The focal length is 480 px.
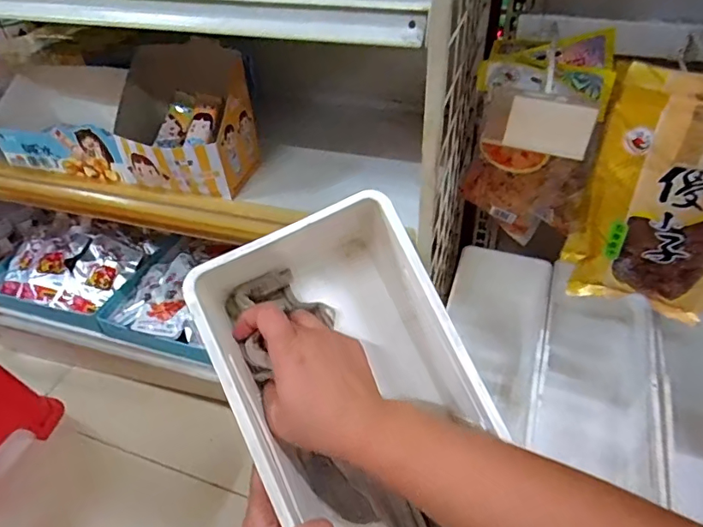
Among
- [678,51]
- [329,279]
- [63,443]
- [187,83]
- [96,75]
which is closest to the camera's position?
[329,279]

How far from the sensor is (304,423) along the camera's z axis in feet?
1.009

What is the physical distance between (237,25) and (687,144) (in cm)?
39.8

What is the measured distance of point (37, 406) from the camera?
0.840m

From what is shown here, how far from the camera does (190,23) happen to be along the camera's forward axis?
465 millimetres

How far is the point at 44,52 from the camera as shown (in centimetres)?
79.6

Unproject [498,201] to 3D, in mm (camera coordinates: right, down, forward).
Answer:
(201, -84, 656)

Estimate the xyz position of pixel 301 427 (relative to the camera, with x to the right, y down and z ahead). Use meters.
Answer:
(-0.031, 0.103, 0.307)

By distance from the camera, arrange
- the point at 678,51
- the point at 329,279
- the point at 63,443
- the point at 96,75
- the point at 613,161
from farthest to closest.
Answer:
the point at 63,443 → the point at 96,75 → the point at 678,51 → the point at 613,161 → the point at 329,279

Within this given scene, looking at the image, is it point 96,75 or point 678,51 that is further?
point 96,75

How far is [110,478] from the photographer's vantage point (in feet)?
2.533

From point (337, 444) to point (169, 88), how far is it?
1.823 feet

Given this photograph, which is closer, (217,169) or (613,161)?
(613,161)

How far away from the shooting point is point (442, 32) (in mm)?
331

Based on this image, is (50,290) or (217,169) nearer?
(217,169)

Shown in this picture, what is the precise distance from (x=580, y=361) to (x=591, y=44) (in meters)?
0.444

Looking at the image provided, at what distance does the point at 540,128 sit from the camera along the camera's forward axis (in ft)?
1.249

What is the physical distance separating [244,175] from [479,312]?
0.418m

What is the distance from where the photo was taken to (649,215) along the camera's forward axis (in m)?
0.501

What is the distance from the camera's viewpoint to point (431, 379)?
39.2 cm

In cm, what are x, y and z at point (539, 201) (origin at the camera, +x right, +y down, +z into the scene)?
(25.1, -8.2, 63.9)

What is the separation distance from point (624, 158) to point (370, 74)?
450 millimetres

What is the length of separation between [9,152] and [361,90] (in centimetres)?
53.2
